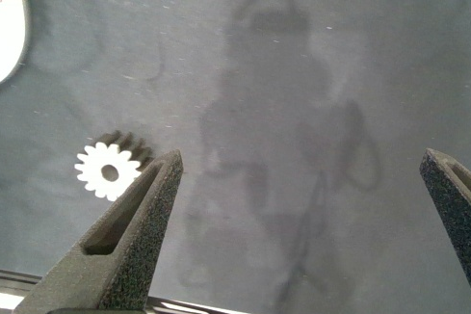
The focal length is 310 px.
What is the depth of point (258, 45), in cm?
23.1
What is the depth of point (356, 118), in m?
0.26
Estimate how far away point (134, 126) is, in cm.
25.6
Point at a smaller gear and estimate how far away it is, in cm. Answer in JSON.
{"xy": [116, 158], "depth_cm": 23.5}
